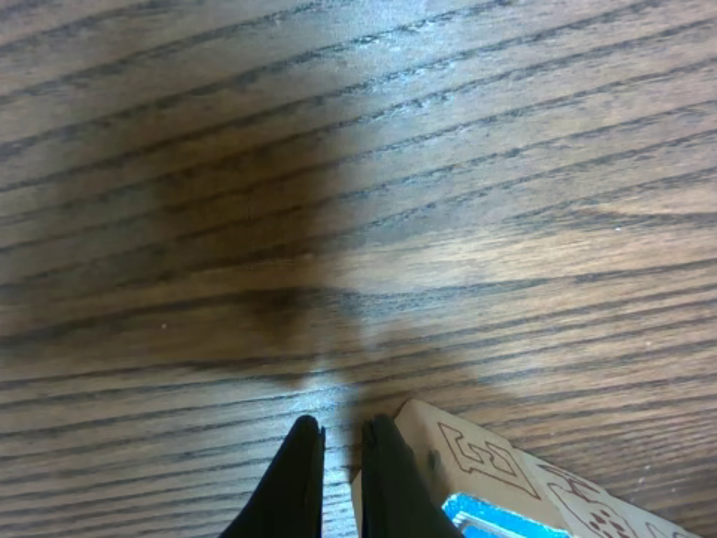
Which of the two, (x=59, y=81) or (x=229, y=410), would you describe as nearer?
(x=59, y=81)

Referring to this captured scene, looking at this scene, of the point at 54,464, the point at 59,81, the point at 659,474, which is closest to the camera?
the point at 59,81

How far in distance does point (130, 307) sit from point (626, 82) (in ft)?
0.356

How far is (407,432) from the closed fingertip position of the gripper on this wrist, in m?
0.019

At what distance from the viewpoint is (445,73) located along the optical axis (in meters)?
0.092

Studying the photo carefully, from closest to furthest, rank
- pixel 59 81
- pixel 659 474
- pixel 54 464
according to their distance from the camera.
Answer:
pixel 59 81, pixel 54 464, pixel 659 474

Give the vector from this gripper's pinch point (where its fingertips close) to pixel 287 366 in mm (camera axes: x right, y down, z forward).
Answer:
(-10, -13, 10)

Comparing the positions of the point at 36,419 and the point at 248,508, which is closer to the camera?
the point at 248,508

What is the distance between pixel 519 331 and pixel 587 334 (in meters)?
0.017

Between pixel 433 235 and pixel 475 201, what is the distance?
11mm

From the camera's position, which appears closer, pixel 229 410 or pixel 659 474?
pixel 229 410

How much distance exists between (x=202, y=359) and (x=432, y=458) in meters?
0.051

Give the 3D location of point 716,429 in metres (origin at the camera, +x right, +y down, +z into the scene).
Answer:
(0.092, 0.041, 0.128)

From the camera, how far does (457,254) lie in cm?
10.3

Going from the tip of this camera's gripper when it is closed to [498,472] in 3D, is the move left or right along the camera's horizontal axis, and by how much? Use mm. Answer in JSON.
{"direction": "right", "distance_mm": 34}

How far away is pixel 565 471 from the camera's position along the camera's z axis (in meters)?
0.123

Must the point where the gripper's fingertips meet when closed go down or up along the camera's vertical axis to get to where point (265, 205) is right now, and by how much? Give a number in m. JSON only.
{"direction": "up", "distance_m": 0.046}

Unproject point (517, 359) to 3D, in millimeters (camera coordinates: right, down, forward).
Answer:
(36, 21, 113)

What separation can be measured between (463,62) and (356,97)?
21 mm

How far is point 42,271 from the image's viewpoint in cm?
9.2

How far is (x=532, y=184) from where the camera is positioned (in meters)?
0.101

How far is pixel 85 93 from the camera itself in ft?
0.275

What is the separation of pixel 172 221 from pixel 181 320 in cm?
2.1

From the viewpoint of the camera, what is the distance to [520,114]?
0.316 ft

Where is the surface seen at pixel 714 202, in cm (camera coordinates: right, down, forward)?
(7.7, -1.4, 10.8)

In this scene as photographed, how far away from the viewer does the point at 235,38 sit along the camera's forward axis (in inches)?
3.34

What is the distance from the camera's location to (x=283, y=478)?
0.223ft
